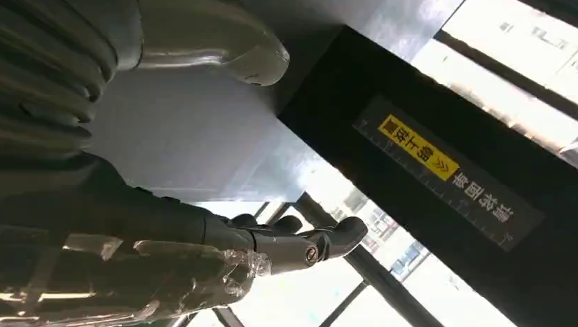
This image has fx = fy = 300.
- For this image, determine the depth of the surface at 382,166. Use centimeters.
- ~34.7 centimeters
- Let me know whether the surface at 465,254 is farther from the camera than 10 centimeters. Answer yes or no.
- yes
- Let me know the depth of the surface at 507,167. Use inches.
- ~11.6 inches
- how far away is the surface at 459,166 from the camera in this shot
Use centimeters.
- ~31.3 centimeters
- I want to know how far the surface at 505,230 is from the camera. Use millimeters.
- ~291 millimeters
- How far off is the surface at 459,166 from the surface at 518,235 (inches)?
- ~3.3 inches
